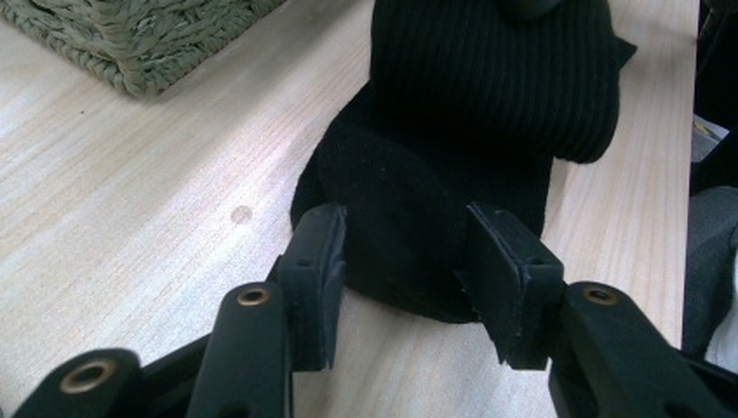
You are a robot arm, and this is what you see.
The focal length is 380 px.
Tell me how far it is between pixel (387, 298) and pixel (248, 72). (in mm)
102
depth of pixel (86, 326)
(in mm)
94
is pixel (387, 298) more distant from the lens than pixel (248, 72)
nope
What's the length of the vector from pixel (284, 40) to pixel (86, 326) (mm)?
122
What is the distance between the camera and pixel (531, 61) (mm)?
95
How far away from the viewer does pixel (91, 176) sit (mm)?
111
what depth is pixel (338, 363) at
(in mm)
103
